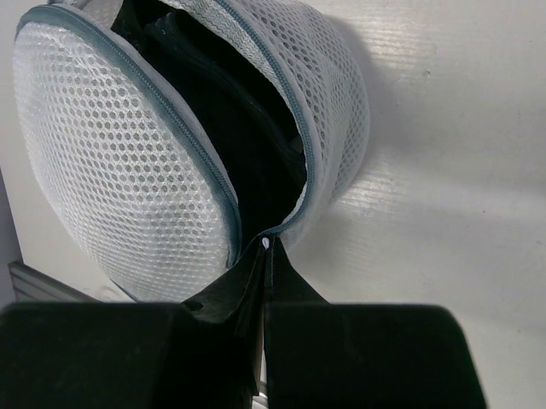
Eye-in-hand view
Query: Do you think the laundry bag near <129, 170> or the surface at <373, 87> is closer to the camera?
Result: The laundry bag near <129, 170>
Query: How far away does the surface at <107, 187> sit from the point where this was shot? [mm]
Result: Approx. 142 millimetres
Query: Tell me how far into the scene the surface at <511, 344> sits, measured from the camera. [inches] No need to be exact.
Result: Approx. 9 inches
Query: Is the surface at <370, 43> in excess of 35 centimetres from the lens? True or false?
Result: False
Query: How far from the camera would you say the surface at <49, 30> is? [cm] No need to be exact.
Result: Approx. 12 centimetres
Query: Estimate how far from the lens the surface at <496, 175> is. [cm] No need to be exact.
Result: Approx. 21 centimetres
